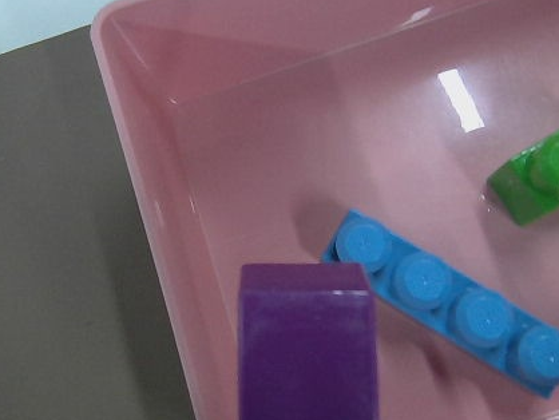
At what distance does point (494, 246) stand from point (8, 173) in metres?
0.278

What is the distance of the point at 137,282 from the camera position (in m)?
0.345

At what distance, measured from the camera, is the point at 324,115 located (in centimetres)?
35.3

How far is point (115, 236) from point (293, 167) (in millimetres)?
108

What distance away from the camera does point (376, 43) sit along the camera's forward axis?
35.9 centimetres

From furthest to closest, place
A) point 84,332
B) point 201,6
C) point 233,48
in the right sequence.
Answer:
point 84,332 > point 233,48 > point 201,6

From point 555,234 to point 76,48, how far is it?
0.963 feet

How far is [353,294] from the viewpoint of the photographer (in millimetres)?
111

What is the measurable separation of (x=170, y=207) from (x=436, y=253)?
14.5 cm

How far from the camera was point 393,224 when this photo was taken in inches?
13.40

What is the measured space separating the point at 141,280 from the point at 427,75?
19.8cm

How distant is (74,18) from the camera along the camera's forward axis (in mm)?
495

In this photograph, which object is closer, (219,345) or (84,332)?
(219,345)

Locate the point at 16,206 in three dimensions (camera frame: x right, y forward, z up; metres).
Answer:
(-0.152, 0.357, 0.002)

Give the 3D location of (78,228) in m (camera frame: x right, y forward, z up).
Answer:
(-0.115, 0.353, -0.010)

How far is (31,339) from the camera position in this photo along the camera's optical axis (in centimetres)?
34.2

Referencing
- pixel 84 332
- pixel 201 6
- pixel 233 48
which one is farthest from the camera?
pixel 84 332

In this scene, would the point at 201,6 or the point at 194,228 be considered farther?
the point at 194,228

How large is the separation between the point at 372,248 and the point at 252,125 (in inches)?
4.15

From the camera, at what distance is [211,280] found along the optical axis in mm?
333

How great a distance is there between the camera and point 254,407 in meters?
0.112

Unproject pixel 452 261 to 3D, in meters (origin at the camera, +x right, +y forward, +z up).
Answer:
(0.092, 0.335, -0.028)
